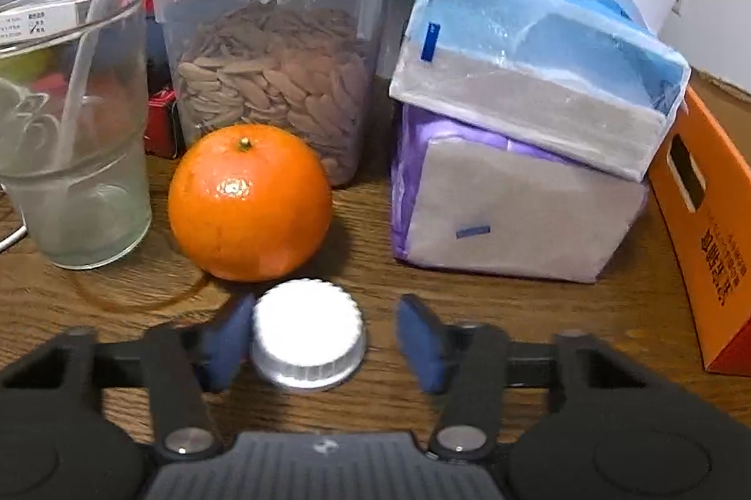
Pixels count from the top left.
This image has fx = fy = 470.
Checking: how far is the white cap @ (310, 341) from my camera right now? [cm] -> 15.0 centimeters
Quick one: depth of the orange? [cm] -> 16.2 centimeters
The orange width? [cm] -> 6.2 centimeters
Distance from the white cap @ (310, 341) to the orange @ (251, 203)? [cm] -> 5.2 centimeters
